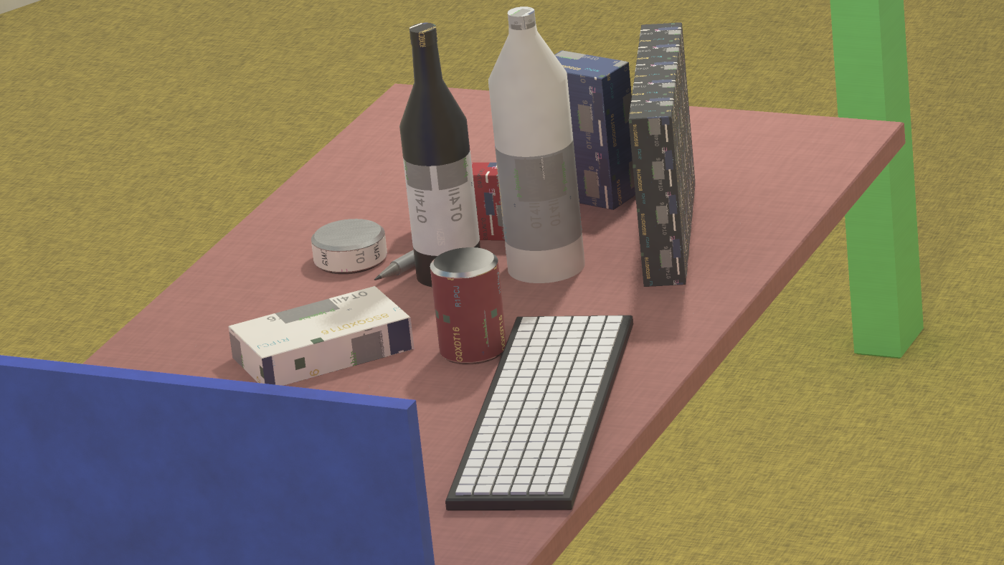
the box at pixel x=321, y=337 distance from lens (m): 4.78
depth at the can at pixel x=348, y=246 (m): 5.01
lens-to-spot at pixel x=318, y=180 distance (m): 5.28
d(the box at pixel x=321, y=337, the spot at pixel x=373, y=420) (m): 0.74
